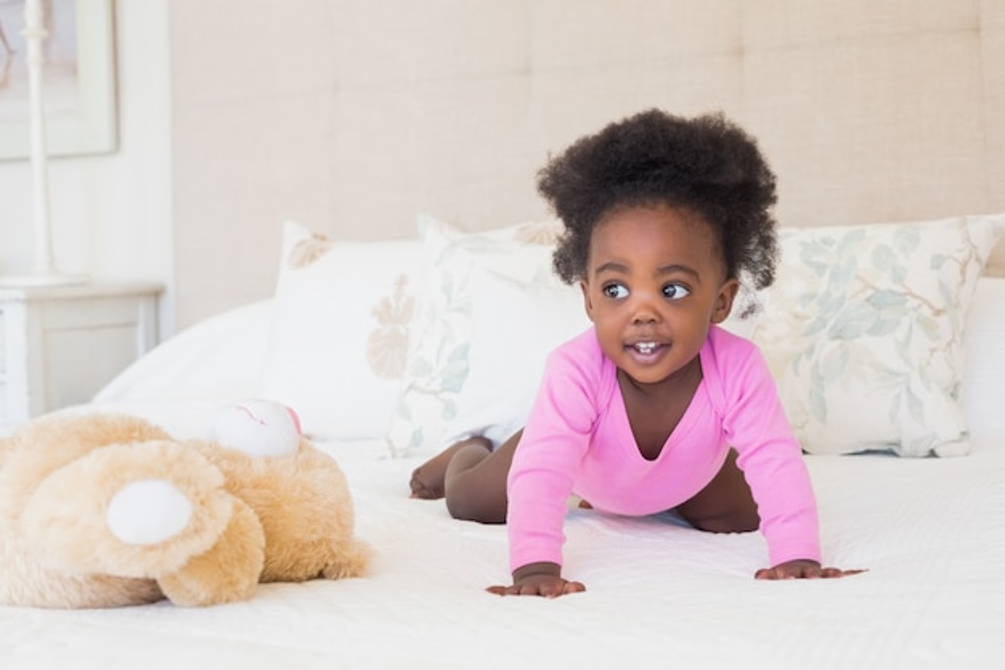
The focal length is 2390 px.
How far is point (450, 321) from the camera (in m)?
2.371
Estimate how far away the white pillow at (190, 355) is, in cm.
277.3
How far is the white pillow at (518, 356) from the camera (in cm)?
220.6
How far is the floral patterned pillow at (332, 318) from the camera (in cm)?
251.7
